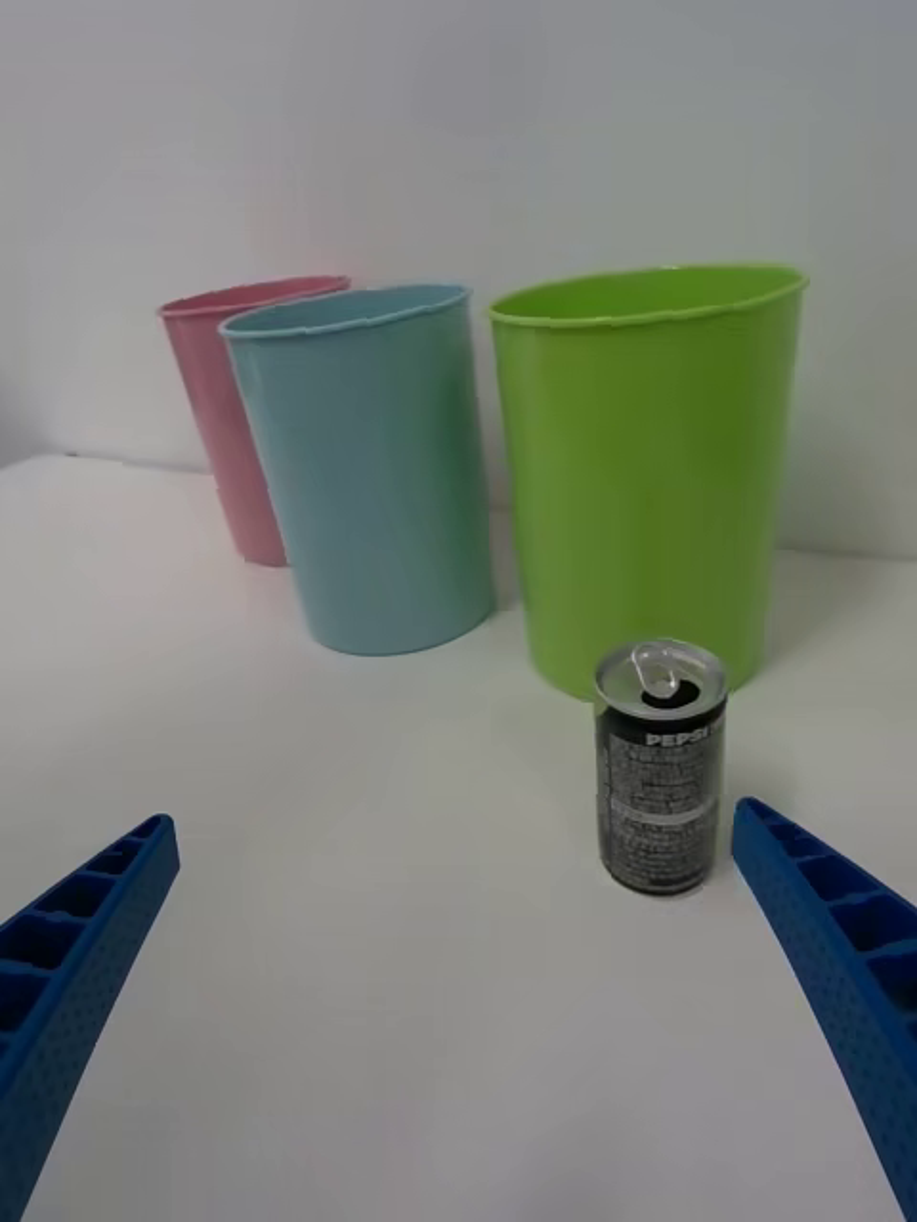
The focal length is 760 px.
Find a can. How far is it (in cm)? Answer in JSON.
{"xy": [658, 768], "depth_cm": 28.8}
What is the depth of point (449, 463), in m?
0.481
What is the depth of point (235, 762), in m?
0.442
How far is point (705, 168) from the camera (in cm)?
49.7
